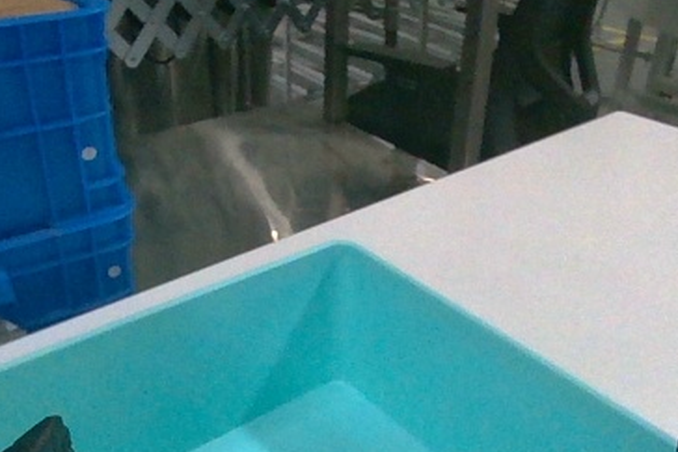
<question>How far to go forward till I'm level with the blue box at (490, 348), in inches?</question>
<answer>Only counting the approach direction, the blue box at (490, 348) is forward of the fingertip plane by 8.5in.</answer>
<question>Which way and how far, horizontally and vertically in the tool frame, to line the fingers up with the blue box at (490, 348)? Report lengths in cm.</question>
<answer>The sideways and vertical offset from the gripper's axis to the blue box at (490, 348) is 7.5cm to the right and 15.5cm down.</answer>
